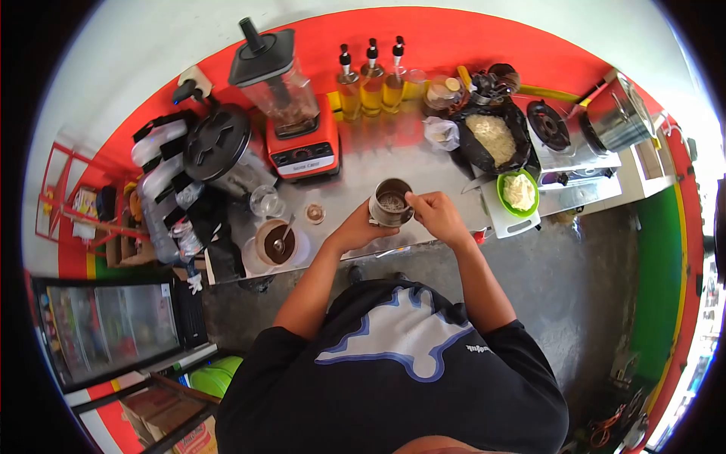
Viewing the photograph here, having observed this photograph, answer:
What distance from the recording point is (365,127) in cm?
80.2

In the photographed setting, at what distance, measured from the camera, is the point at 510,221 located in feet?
2.244

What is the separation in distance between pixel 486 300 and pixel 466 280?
0.178ft

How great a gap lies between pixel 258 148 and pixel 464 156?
630mm

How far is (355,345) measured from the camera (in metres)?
0.263

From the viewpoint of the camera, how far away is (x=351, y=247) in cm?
45.1

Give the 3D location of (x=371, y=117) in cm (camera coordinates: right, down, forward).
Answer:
(-2.0, -39.4, 74.8)

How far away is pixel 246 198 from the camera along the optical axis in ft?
1.982

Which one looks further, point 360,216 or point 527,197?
point 527,197

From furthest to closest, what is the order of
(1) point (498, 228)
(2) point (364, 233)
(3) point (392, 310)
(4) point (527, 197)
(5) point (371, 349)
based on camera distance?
(1) point (498, 228) → (4) point (527, 197) → (2) point (364, 233) → (3) point (392, 310) → (5) point (371, 349)

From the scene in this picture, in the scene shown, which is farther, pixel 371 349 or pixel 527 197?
pixel 527 197

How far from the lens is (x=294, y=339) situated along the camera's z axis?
1.117 ft

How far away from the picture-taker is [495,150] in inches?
26.05

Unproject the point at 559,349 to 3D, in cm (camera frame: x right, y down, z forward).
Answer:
(155.0, 101.5, 130.9)

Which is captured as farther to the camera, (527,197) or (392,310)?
(527,197)

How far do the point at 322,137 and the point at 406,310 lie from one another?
17.77 inches

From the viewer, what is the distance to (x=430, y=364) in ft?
0.754

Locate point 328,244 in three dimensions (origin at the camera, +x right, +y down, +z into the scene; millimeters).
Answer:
(-96, 28, 452)

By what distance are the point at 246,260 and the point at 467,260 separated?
0.659 metres

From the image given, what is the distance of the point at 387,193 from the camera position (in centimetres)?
49.0

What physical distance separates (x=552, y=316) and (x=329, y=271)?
1803 millimetres

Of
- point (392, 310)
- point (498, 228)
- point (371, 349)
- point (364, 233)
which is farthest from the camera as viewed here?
point (498, 228)

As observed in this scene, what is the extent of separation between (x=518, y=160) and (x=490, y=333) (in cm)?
52.1
